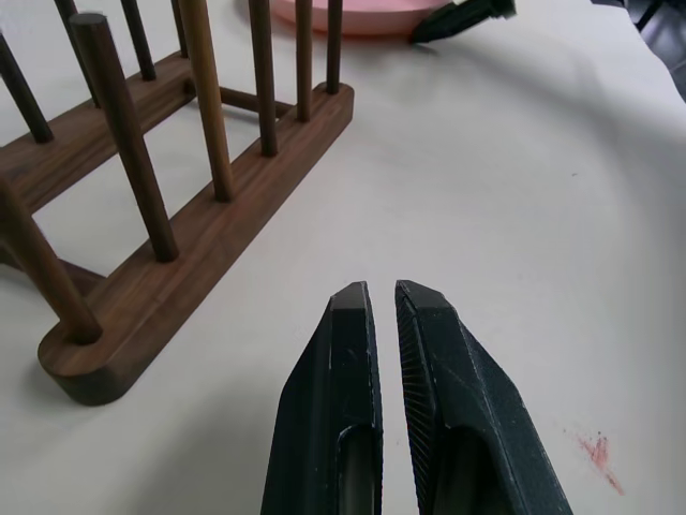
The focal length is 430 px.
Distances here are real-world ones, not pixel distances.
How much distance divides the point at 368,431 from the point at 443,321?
27mm

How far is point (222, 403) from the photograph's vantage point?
13.1 centimetres

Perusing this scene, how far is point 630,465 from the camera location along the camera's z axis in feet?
0.41

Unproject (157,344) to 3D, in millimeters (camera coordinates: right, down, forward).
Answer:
(-62, 28, 140)

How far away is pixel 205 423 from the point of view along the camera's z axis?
0.416 feet

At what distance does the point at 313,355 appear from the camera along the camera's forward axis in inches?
2.86

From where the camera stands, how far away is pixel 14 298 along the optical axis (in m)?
0.15

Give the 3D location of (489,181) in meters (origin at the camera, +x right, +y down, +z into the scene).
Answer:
(0.076, -0.040, 0.220)

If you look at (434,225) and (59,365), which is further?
(434,225)

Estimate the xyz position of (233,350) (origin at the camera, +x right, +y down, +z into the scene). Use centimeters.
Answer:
(-3.8, 3.1, 14.5)

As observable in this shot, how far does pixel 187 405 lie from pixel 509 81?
305 millimetres

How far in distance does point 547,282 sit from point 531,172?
82 millimetres

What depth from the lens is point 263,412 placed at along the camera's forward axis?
0.425 ft

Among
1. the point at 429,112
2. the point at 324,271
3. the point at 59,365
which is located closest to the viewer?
the point at 59,365

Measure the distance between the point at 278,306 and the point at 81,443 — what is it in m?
0.07

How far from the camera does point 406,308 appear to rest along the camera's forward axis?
0.09 metres

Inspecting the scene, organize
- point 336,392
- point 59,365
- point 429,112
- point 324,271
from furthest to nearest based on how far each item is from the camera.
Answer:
point 429,112 → point 324,271 → point 59,365 → point 336,392

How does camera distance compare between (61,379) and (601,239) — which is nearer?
(61,379)

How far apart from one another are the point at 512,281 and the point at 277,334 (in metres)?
0.10

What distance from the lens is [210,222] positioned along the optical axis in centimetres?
16.3

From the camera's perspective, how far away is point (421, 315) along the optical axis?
0.256ft

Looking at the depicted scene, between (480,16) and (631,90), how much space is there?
0.12 meters

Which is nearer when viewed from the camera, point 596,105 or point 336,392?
point 336,392
